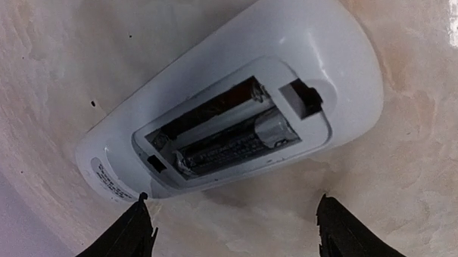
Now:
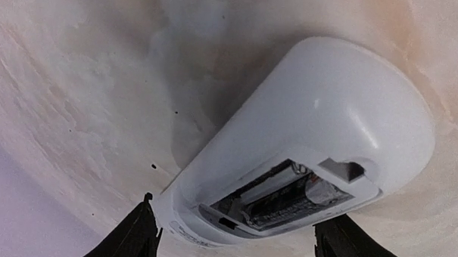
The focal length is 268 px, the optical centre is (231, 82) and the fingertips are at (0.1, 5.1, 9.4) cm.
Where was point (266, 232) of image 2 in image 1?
[194, 181]
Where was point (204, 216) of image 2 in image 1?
[135, 149]
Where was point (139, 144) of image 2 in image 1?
[86, 75]
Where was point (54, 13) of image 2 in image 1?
out of view
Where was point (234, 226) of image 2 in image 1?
[161, 169]
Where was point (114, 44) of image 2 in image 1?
out of view
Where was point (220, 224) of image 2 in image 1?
[148, 162]
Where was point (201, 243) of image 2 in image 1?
[116, 192]
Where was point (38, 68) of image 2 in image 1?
out of view
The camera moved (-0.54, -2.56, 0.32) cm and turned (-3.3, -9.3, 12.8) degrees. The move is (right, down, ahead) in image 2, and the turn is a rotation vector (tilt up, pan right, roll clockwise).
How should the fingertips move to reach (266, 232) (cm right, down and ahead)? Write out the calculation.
Match in image 1: (194, 181)
Lens distortion: too large to triangulate
Estimated depth ≈ 8.6 cm
Right of the camera ≈ 1.3 cm
Down from the camera ≈ 5.5 cm
From the fingertips = (right, down, depth) - fingertips = (1.3, 5.5, 8.6) - (0.1, 5.1, 9.4) = (1.2, 0.4, -0.8) cm
Would closing now pinch that exact spot? yes
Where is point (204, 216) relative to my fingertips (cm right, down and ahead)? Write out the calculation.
Match in image 1: (135, 149)
Lens distortion: too large to triangulate
Estimated depth ≈ 8.9 cm
Right of the camera ≈ -1.0 cm
Down from the camera ≈ 4.9 cm
From the fingertips = (right, down, depth) - fingertips = (-1.0, 4.9, 8.9) - (0.1, 5.1, 9.4) = (-1.1, -0.2, -0.5) cm
Would closing now pinch that exact spot? yes
